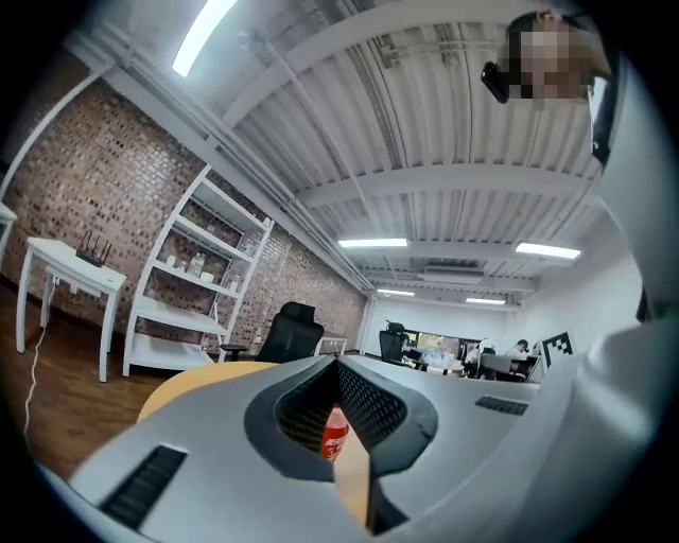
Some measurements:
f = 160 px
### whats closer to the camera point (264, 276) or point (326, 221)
Point (264, 276)

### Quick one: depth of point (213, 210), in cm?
156 centimetres

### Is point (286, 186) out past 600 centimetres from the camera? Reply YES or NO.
NO

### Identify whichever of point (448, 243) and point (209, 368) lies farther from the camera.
Point (448, 243)

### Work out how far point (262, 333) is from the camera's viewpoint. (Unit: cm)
236 centimetres

